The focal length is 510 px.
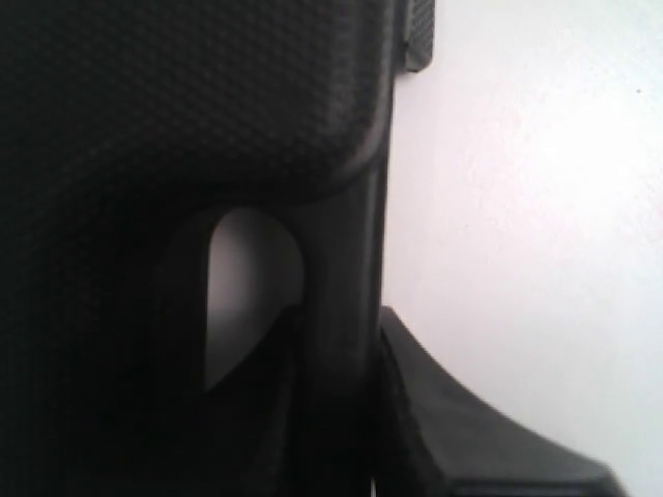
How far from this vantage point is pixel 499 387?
0.129 m

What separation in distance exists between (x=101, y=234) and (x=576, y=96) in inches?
4.26

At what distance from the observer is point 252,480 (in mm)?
51

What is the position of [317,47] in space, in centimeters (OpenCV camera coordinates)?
(-0.2, -2.5, 7.1)

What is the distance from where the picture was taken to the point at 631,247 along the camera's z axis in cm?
12.4

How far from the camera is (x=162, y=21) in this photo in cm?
7.0

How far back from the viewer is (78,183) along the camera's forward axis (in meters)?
0.072

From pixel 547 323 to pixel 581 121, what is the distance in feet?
0.163

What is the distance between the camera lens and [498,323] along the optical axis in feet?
0.420

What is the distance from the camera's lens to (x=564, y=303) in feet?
0.414

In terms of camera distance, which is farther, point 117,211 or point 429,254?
point 429,254

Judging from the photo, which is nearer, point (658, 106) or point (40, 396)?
point (40, 396)

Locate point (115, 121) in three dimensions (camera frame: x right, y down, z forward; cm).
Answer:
(-3.0, -1.5, 7.1)

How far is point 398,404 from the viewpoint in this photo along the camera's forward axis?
7.5 centimetres

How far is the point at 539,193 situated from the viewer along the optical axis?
0.125 m

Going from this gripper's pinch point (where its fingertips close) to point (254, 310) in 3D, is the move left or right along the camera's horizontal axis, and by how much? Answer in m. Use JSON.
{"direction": "left", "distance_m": 0.021}

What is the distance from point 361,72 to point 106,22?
0.036m

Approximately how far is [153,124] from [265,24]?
0.82 inches

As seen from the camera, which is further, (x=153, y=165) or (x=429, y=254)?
(x=429, y=254)

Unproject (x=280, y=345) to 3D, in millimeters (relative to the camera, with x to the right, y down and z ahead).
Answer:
(-10, 22, 97)

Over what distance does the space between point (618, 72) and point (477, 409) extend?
9.1 cm

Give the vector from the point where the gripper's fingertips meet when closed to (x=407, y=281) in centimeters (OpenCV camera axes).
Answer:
(1.8, -2.0, 0.9)

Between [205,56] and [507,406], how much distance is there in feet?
0.358

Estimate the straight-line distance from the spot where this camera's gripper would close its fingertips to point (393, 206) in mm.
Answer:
42
